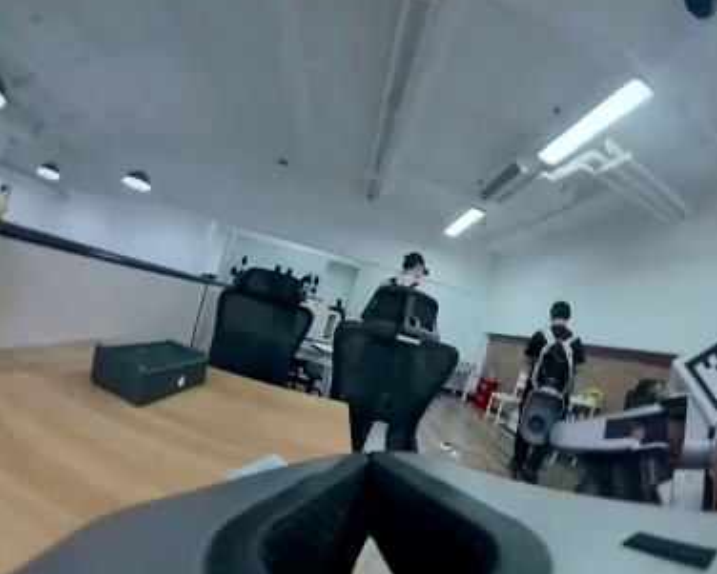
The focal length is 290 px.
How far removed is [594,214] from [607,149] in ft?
5.572

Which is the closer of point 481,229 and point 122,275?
point 122,275

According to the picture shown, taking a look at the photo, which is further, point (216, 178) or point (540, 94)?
point (216, 178)

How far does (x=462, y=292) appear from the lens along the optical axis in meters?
5.248

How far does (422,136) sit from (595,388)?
12.003 ft

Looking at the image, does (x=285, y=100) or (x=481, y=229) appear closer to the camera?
(x=285, y=100)

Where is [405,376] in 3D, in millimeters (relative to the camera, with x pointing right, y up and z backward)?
(183, -351, -1080)

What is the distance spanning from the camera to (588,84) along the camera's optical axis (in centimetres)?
176.0

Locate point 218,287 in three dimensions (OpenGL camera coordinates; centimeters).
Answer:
(-75.2, 0.8, -146.1)

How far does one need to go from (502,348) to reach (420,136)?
362.4 cm

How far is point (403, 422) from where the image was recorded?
111.5 centimetres

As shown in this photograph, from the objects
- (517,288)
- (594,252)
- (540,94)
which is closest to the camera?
(540,94)

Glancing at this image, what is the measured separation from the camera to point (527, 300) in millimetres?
4135

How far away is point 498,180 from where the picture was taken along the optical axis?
2.826 meters

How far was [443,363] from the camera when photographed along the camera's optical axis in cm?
107.5

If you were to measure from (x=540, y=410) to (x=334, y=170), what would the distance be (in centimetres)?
482.4

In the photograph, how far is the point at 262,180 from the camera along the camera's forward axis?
5.384 meters

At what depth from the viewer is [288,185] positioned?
5401 mm

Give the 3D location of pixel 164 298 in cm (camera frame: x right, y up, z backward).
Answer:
(-78.2, -3.5, -104.1)

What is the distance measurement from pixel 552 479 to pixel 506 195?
2.935m

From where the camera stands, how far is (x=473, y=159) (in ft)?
11.382

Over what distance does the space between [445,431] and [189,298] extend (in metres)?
2.872

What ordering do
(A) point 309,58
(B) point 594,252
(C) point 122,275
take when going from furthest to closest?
(B) point 594,252
(A) point 309,58
(C) point 122,275
